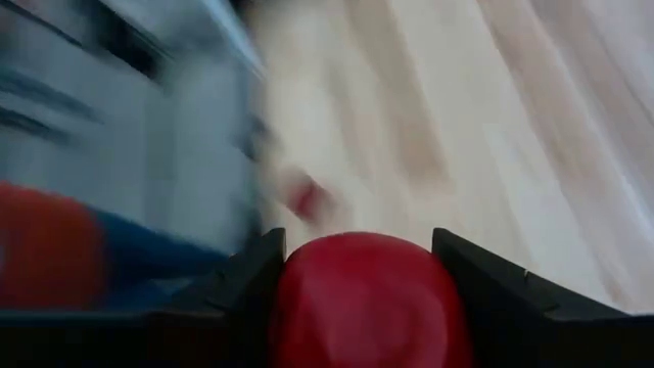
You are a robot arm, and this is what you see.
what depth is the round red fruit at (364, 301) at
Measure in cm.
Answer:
7 cm
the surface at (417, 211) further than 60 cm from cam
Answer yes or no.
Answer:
no
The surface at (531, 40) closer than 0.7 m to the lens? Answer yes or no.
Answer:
yes
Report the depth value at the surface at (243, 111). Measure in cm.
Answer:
49 cm
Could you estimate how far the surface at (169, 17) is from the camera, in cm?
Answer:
63 cm
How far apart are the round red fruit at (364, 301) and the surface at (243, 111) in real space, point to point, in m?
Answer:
0.46 m
